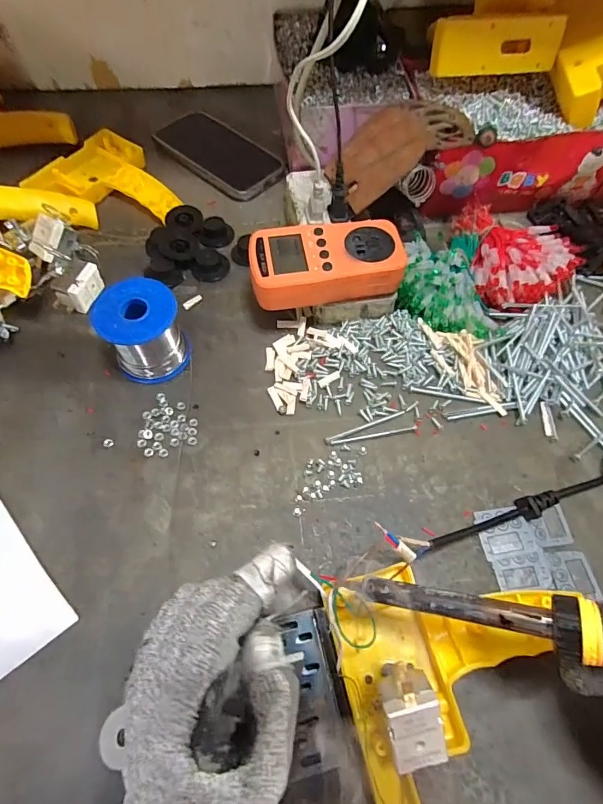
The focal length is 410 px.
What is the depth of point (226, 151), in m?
0.493
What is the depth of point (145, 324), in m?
0.314
